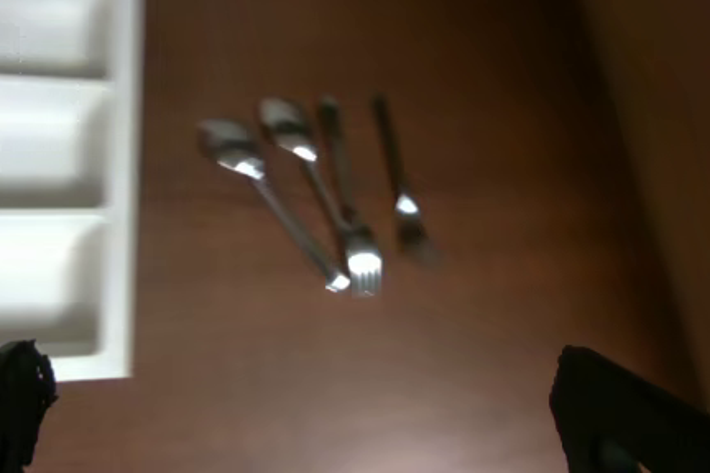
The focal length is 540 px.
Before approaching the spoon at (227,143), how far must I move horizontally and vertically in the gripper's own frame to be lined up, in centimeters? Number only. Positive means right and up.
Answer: [-6.1, -9.9]
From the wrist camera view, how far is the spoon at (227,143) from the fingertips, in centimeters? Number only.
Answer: 38.6
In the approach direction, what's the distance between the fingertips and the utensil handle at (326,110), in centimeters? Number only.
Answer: 41.6
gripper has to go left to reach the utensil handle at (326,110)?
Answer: No
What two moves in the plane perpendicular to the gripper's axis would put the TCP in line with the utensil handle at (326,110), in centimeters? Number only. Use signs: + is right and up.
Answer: [2.7, -8.4]
